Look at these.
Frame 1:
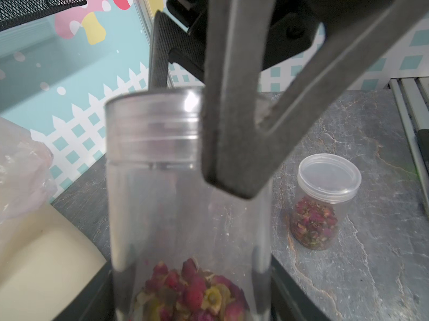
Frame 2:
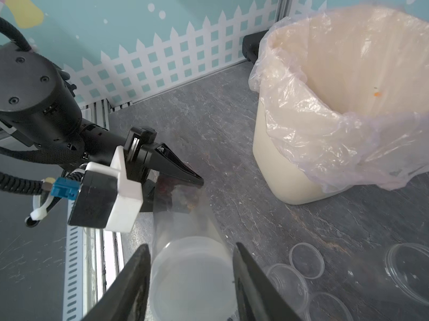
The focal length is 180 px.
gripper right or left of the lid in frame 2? left
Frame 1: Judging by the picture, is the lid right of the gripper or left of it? right
